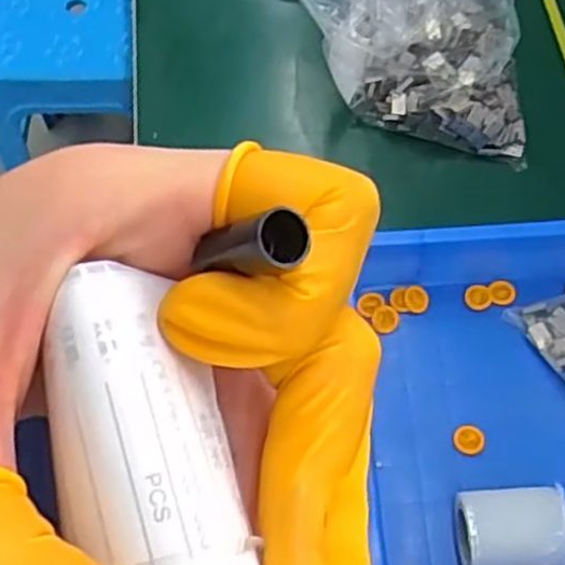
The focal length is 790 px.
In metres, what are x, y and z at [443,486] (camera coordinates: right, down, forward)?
(0.108, 0.137, 0.535)

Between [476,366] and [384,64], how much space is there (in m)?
0.26

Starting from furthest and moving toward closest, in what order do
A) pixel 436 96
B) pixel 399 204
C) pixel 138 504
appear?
1. pixel 399 204
2. pixel 436 96
3. pixel 138 504

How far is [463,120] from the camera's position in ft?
2.07

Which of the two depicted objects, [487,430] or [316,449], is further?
[487,430]

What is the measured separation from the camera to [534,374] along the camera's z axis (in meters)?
0.56

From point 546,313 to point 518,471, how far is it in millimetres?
114

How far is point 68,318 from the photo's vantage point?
0.12 m

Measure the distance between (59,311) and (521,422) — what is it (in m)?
0.47

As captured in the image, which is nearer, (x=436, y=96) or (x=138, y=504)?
(x=138, y=504)

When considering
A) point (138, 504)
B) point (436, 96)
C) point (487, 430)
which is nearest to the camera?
point (138, 504)

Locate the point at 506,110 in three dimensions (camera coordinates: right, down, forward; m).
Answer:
(0.184, -0.142, 0.635)

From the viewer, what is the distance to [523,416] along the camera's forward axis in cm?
54.6

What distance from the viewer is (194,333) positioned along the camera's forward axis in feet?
0.41

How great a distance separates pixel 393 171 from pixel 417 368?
0.628 ft

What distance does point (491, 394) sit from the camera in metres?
0.56

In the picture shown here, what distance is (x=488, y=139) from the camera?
0.64m

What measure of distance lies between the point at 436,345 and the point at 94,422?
481mm

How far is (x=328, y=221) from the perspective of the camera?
0.12 metres

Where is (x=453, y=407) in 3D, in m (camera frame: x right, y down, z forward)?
(0.120, 0.087, 0.556)

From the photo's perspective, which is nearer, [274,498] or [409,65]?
[274,498]

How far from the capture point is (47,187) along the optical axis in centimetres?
13.0

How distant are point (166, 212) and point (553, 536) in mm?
422
